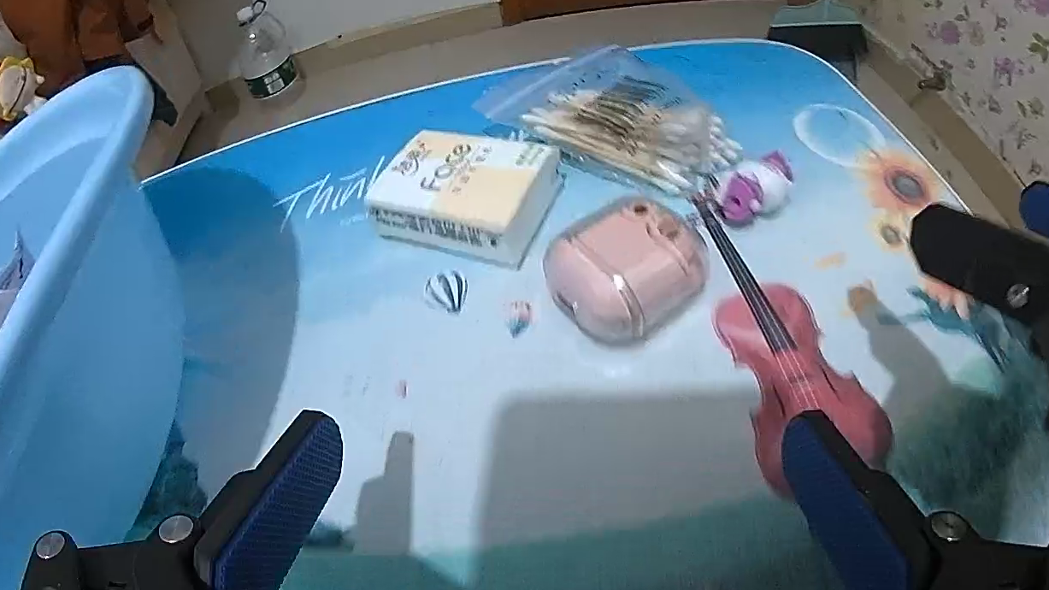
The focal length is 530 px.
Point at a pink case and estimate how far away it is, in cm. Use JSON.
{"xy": [621, 270], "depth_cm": 15.0}
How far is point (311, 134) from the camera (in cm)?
26.3
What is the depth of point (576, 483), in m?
0.137
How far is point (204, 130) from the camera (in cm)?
133.6
